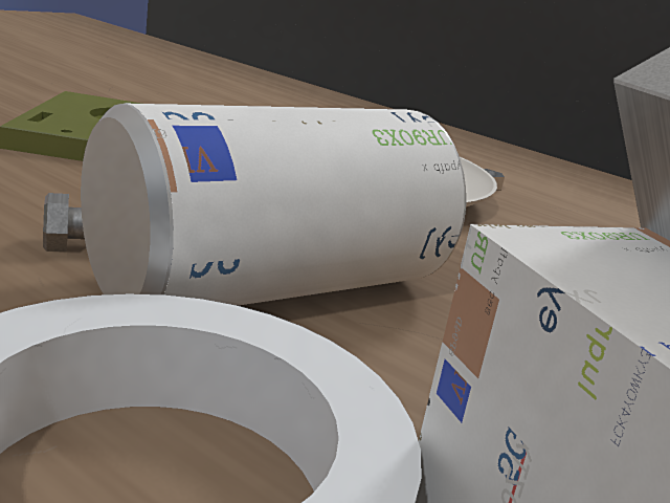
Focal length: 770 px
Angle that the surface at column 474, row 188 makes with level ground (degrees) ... 34 deg
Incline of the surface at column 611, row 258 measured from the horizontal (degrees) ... 0 deg
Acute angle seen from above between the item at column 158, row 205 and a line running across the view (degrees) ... 35 deg
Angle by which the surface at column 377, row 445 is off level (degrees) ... 0 deg
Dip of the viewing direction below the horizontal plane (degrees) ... 21 deg
